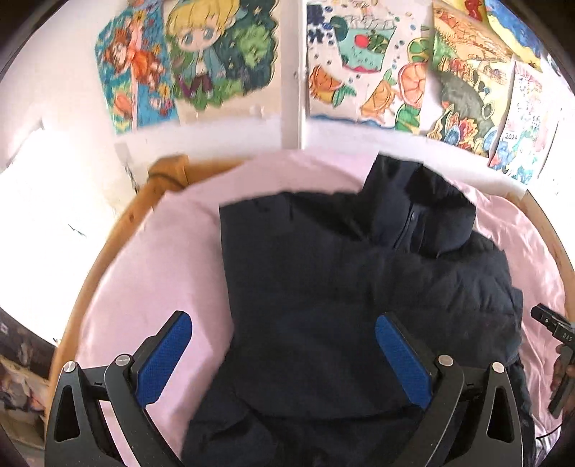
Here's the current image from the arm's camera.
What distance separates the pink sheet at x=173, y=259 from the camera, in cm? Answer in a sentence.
That's 25.8 centimeters.
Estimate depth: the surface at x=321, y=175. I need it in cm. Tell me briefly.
Maybe 36.4 centimeters.
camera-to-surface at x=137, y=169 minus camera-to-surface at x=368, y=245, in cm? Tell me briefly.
30.6 centimeters more distance.
